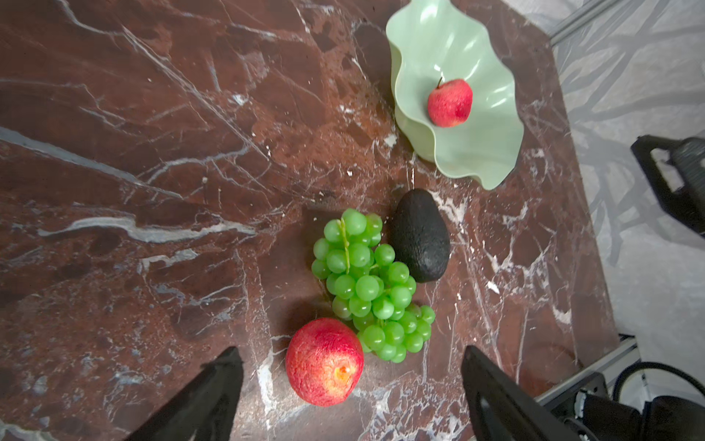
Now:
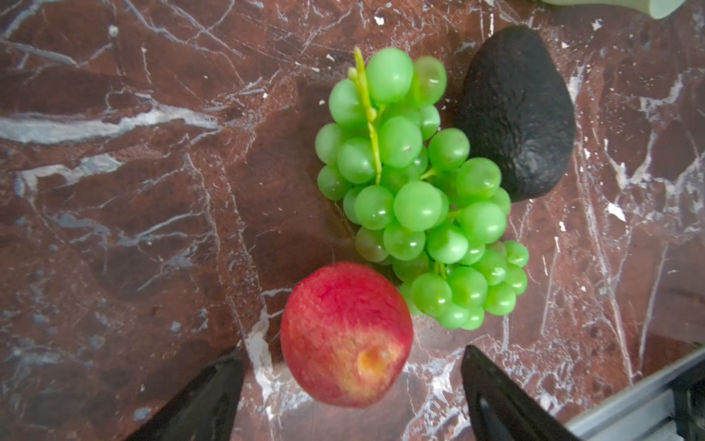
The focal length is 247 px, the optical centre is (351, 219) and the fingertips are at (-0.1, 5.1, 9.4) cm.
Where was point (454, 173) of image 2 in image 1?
[387, 267]
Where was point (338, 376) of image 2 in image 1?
[324, 381]
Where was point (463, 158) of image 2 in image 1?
[391, 261]
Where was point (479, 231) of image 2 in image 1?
[398, 301]
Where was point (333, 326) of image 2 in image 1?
[322, 353]
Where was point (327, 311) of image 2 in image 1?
[319, 345]
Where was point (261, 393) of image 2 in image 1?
[264, 409]
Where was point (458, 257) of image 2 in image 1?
[388, 315]
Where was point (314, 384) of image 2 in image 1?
[309, 388]
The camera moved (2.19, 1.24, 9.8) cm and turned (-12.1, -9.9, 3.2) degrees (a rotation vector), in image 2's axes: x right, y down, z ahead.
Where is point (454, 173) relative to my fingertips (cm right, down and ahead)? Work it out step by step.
Match in image 1: (387, 267)
Lens distortion: small, but non-square pixels can throw off triangulation
Estimated depth ≈ 11.5 cm
Right of the camera = (x - centre x) × depth / focal length = (454 - 351) × 11.5 / 247 = 4.8 cm
Down from the camera = (y - centre y) × depth / focal length = (173 - 219) × 11.5 / 247 = -2.1 cm
From the fingertips = (right, down, depth) - fingertips = (4.8, -2.1, 11.5) - (-0.1, 5.1, 9.4) = (4.9, -7.2, 2.1) cm
If I closed now, would that point be between the fingertips? no
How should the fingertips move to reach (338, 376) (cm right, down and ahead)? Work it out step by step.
Match in image 1: (324, 381)
Lens distortion: small, but non-square pixels can throw off triangulation
Estimated depth ≈ 9.2 cm
Right of the camera ≈ -0.5 cm
Down from the camera ≈ 5.4 cm
From the fingertips = (right, down, depth) - fingertips = (-0.5, 5.4, 9.2) - (-0.1, 5.1, 9.4) = (-0.4, 0.3, -0.2) cm
If I closed now, would that point be between the fingertips? yes
